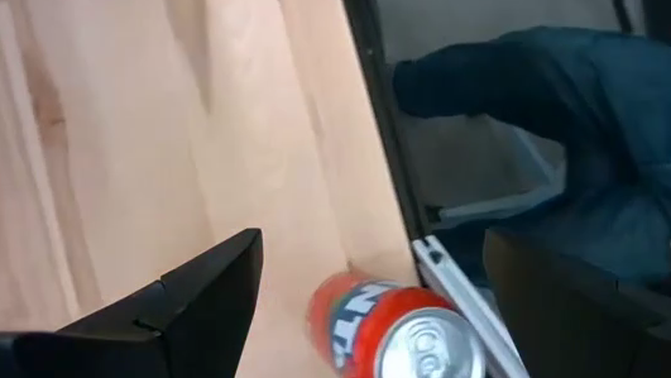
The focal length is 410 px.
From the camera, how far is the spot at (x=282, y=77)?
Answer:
30.9 cm
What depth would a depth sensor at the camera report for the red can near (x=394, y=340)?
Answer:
19.2 cm
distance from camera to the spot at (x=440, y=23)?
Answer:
132.9 cm
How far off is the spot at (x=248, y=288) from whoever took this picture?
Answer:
9.4 cm
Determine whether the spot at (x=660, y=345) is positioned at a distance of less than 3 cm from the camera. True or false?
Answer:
false
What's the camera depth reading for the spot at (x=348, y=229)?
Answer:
31.5 cm
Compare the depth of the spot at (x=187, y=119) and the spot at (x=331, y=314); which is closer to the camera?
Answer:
the spot at (x=331, y=314)
